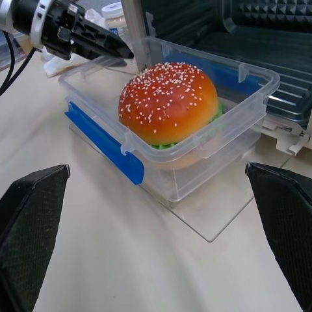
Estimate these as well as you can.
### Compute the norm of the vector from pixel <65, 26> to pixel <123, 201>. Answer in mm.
about 206 mm

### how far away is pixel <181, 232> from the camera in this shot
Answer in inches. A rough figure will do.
about 9 in

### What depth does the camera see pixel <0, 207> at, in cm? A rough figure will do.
about 7 cm

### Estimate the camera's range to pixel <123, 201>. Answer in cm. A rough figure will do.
about 26 cm

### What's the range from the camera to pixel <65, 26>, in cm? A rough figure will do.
about 29 cm

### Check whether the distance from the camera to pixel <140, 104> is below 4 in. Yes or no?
no

